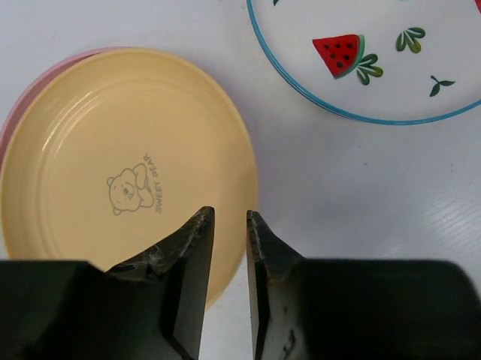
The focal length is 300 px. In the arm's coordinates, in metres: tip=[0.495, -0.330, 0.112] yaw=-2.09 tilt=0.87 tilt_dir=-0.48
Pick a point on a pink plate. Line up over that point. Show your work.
Pink plate: at (28, 95)
Spot straight below the gripper: (238, 203)
Offset right in the image ≈ -0.155 m
Offset up in the image ≈ 0.080 m
Image right, in the arm's axes = (cos(yaw), sin(yaw)) = (cos(-2.09), sin(-2.09)) = (-0.496, -0.868)
Image up, in the arm's axes = (-sin(yaw), cos(yaw)) = (0.868, -0.496)
Move = offset right × image right + offset up × image up = -0.155 × (-0.496, -0.868) + 0.080 × (0.868, -0.496) = (0.146, 0.095) m
New position = tip + move = (0.495, -0.330) + (0.146, 0.095) = (0.641, -0.235) m
Length of the move = √(0.146² + 0.095²) = 0.174 m
Already lined up (within 0.02 m)? 0.174 ≥ 0.02, so no
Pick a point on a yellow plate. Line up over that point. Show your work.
Yellow plate: at (132, 142)
Spot straight below the gripper: (238, 203)
Offset right in the image ≈ -0.085 m
Offset up in the image ≈ 0.047 m
Image right, in the arm's axes = (cos(yaw), sin(yaw)) = (cos(-2.09), sin(-2.09)) = (-0.496, -0.868)
Image up, in the arm's axes = (-sin(yaw), cos(yaw)) = (0.868, -0.496)
Move = offset right × image right + offset up × image up = -0.085 × (-0.496, -0.868) + 0.047 × (0.868, -0.496) = (0.083, 0.050) m
New position = tip + move = (0.495, -0.330) + (0.083, 0.050) = (0.578, -0.280) m
Length of the move = √(0.083² + 0.050²) = 0.097 m
Already lined up (within 0.02 m)? 0.097 ≥ 0.02, so no
